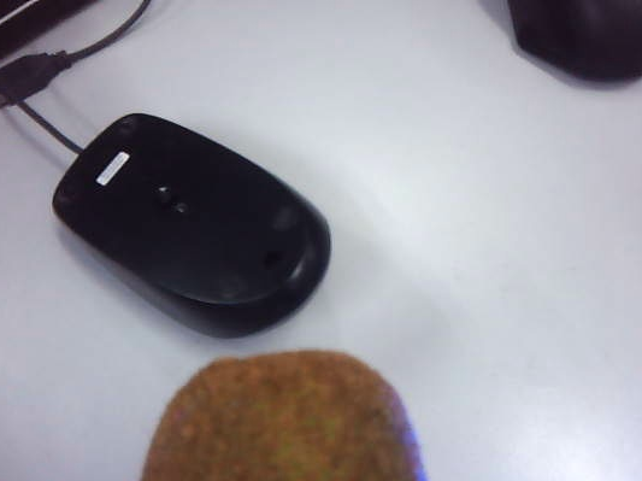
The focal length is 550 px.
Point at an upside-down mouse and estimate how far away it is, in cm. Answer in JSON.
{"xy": [192, 222], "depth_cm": 17.1}
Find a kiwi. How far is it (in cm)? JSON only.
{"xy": [293, 471], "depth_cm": 7.3}
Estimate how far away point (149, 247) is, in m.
0.172
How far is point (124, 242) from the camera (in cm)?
17.6
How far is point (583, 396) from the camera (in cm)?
18.3
